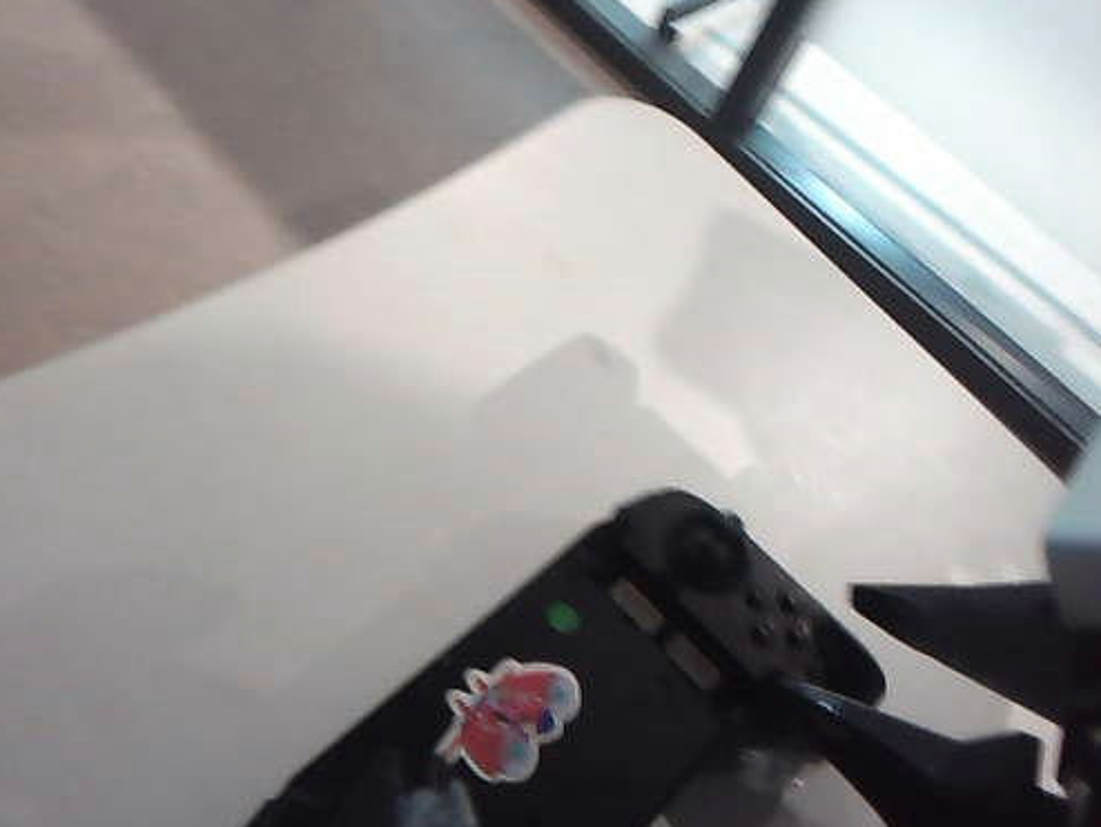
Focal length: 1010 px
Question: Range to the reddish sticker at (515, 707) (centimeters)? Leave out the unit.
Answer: 31.8

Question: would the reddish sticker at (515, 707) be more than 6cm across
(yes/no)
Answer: No.

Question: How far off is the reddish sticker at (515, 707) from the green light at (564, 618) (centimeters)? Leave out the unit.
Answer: 3.6

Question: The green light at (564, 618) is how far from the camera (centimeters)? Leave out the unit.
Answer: 34.0

